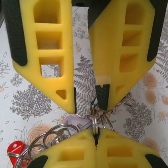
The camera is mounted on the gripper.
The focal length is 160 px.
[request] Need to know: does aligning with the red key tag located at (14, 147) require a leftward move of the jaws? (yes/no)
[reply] yes
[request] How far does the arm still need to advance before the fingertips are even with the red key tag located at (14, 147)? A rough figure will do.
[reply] The fingertips would draw even with the red key tag located at (14, 147) after a forward move of 3in.
